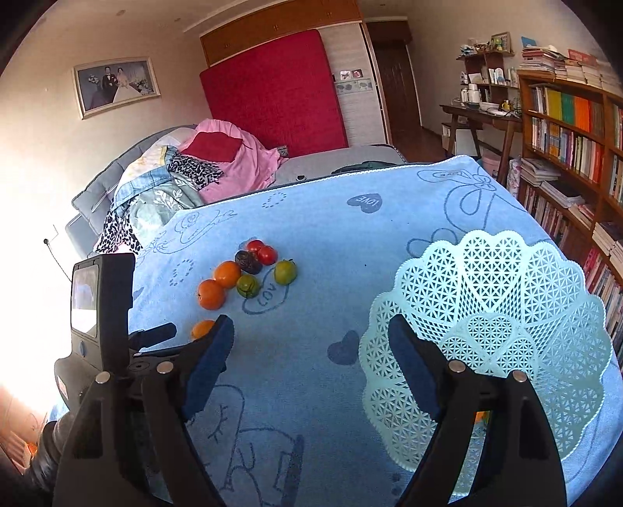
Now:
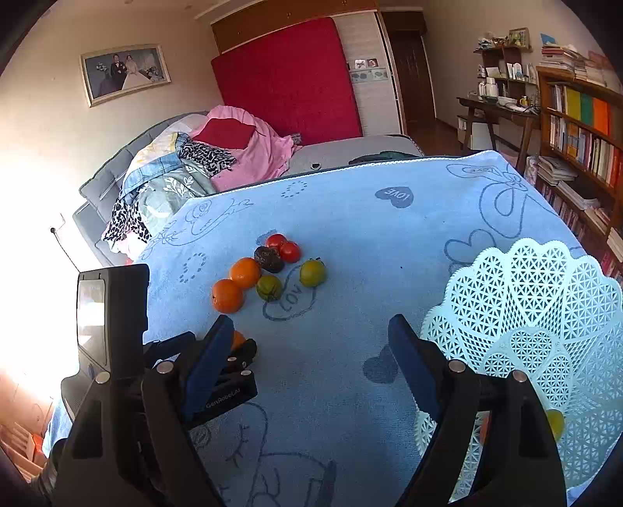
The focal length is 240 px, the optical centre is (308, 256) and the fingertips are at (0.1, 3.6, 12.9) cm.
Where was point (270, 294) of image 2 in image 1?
[249, 291]
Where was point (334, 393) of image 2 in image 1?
[302, 374]
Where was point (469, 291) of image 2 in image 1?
[420, 280]
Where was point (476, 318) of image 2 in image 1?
[430, 305]
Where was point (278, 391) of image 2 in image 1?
[253, 374]
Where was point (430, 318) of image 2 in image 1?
[379, 302]
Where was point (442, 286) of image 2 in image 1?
[393, 276]
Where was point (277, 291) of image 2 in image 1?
[254, 288]
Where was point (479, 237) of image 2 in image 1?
[441, 235]
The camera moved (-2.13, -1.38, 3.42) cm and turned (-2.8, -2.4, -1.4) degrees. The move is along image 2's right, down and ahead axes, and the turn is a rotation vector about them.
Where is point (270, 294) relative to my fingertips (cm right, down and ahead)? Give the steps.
Same point in image 1: (249, 291)
Lens distortion: small
Corrected for the turn = (249, 291) rotated by (2.8, 2.4, 1.4) degrees = (259, 278)
Shift in y = 278 - 294 = -16 px
Pixels from centre = 278 - 256 = 22 px
Depth = (focal length · move down - pixels from centre · move ahead) / shift = (240 · (-1.38) - 22 · 3.42) / (-16) = (-331.2 - 75.24) / (-16) = -406.44 / (-16) = 25.4 cm
Right of the camera ≈ -4.1 cm
Down from the camera ≈ 4.2 cm
From the fingertips = (right, down, depth) - fingertips = (-4.1, 4.2, 25.4) - (0.1, 3.6, 12.9) = (-4.2, 0.6, 12.5) cm
Would closing now pinch that exact spot? no
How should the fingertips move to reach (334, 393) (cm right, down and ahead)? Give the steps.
Same point in image 1: (302, 374)
Lens distortion: too large to triangulate
Depth by eye ≈ 17.2 cm
Right of the camera ≈ 2.1 cm
Down from the camera ≈ 11.2 cm
From the fingertips = (right, down, depth) - fingertips = (2.1, 11.2, 17.2) - (0.1, 3.6, 12.9) = (2.0, 7.6, 4.3) cm
Would closing now pinch that exact spot? no
